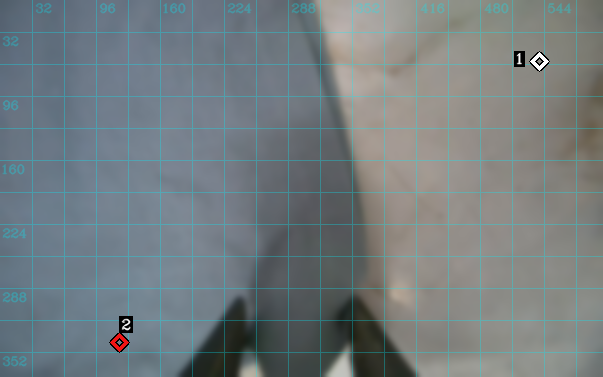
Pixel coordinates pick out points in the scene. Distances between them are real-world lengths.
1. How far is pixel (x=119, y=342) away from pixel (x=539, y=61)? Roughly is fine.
219 millimeters.
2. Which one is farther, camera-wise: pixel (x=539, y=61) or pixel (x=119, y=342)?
Pixel (x=119, y=342).
